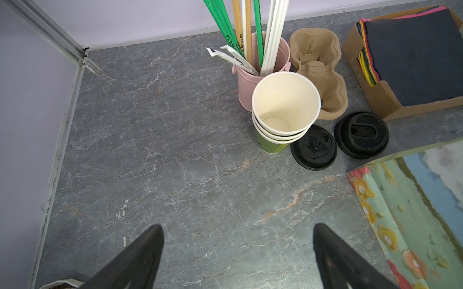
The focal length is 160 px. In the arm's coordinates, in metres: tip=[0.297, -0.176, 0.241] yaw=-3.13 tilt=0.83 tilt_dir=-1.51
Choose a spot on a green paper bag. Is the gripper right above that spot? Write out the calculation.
Green paper bag: pixel (401, 218)
Spot straight below the gripper: (239, 217)
Gap right in the image ≈ 0.227 m
Gap up in the image ≈ 0.001 m
Image right, in the arm's axes = (cos(yaw), sin(yaw)) = (cos(-3.13), sin(-3.13)) = (-1.000, -0.012)
Image up, in the arm's axes = (-sin(yaw), cos(yaw)) = (0.012, -1.000)
Move = gap right × image right + gap up × image up = 0.227 × (-1.000, -0.012) + 0.001 × (0.012, -1.000) = (-0.227, -0.004) m
Target = tip + move = (0.297, -0.176) + (-0.227, -0.004) = (0.070, -0.180) m
Length of the move = √((-0.227)² + (-0.004)²) = 0.227 m
Lined up (within 0.02 m)? 0.227 ≥ 0.02, so no
